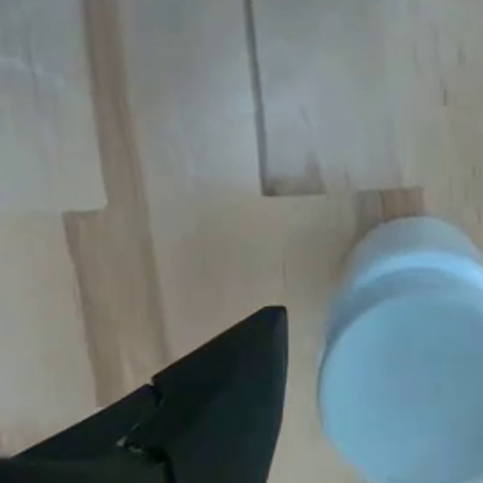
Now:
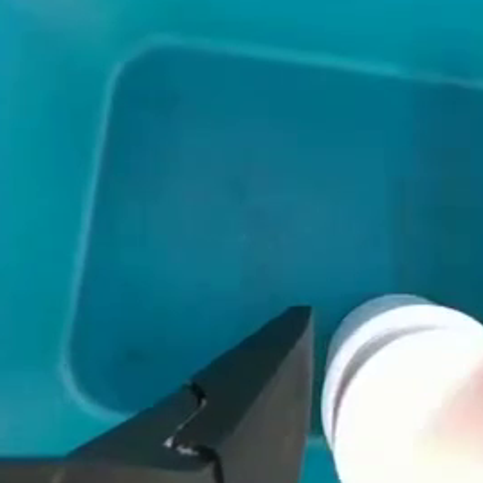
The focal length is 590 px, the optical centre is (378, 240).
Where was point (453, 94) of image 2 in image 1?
out of view
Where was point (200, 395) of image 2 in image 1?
on the gripper
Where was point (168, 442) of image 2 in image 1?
on the gripper
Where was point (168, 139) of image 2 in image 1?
out of view
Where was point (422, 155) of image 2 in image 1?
out of view
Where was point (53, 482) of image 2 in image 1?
on the gripper
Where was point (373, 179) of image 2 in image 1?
out of view
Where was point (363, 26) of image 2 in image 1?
out of view
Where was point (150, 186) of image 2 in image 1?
out of view
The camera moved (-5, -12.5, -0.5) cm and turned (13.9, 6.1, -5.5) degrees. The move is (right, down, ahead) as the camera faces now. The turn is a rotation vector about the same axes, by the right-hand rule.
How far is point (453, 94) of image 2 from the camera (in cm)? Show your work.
Same point in image 1: out of view, so can't triangulate
Depth by eye ≈ 17.6 cm
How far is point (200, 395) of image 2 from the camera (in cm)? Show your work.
Same point in image 1: it moves with the camera, so can't triangulate
Depth by eye ≈ 7.1 cm
